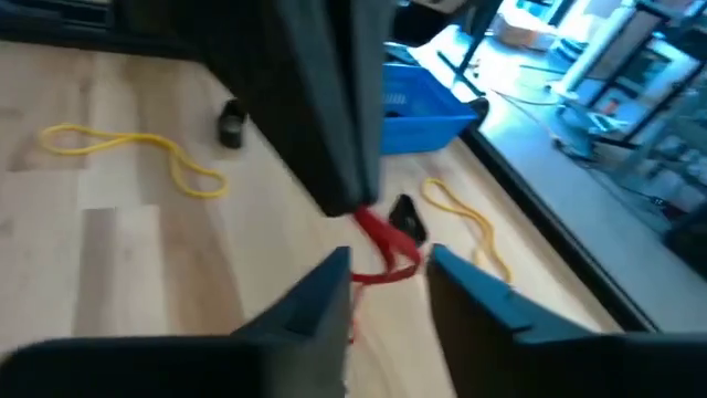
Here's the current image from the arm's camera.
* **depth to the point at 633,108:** 322.2 cm.
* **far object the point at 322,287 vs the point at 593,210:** The point at 593,210.
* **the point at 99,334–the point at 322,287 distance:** 18.9 cm.
